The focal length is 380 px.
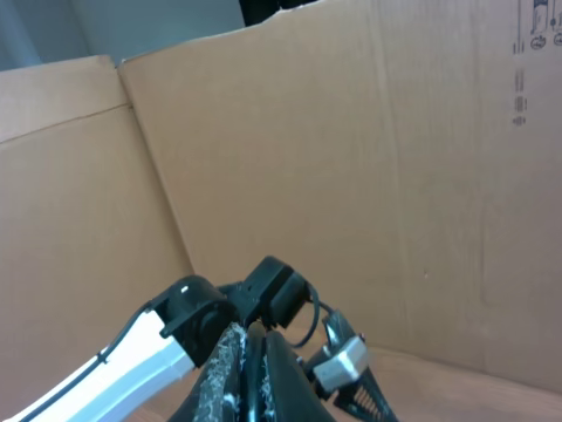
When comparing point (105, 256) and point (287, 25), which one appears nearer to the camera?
point (287, 25)

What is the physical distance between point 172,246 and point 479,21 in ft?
3.33

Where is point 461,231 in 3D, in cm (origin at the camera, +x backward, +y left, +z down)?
(-67.8, -31.5, 3.6)

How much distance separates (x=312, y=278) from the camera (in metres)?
0.94

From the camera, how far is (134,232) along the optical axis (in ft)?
3.65

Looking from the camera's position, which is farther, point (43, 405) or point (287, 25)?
point (287, 25)

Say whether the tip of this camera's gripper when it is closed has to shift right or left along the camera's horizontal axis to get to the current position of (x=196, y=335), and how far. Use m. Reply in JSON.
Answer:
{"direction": "left", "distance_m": 0.075}

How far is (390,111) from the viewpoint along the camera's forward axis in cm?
64.8

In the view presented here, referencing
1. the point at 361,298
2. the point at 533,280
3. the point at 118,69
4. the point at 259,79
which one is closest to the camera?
the point at 533,280

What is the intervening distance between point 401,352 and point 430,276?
239 millimetres

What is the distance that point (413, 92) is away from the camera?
0.61 metres

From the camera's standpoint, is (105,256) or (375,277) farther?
(105,256)

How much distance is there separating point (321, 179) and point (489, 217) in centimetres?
30.8

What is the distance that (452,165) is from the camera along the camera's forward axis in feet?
2.08

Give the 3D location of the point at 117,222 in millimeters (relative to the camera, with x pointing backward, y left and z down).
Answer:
(-1066, 469, 32)

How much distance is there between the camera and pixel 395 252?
2.537 ft

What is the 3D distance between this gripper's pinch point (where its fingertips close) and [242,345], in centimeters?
1.4

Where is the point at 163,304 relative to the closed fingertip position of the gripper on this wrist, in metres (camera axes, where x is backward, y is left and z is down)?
(-0.292, 0.116, 0.062)

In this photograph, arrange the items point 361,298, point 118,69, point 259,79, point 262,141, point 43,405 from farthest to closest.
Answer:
point 118,69, point 361,298, point 262,141, point 259,79, point 43,405

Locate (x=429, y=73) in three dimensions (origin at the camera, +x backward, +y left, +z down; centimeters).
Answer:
(-58.9, -22.6, -21.0)

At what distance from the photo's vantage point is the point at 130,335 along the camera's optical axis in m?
0.37

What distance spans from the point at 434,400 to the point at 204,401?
84.1 cm

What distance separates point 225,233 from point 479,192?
63.6cm

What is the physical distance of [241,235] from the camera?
1007mm

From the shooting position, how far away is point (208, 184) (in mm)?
987

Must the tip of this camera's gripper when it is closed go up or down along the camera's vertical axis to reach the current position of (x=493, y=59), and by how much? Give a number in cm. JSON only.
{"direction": "up", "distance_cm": 24.5}

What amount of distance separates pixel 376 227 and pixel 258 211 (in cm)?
29.6
